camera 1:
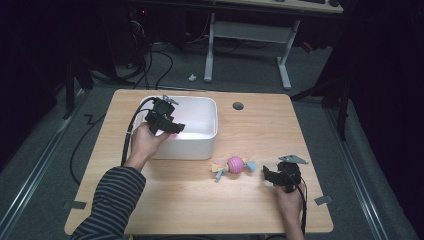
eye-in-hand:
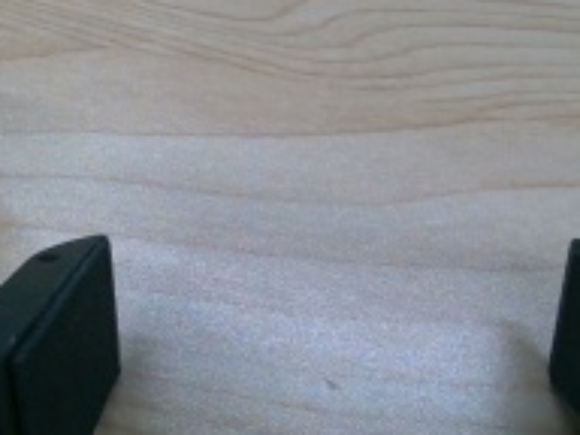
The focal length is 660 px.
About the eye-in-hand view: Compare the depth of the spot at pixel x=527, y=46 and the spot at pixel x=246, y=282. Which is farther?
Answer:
the spot at pixel x=527, y=46
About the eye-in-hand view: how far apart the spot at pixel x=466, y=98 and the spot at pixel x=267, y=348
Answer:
about 6.4 cm
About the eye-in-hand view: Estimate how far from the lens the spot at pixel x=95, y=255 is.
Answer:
about 8.0 cm
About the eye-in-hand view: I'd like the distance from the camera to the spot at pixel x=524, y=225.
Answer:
about 11.5 cm
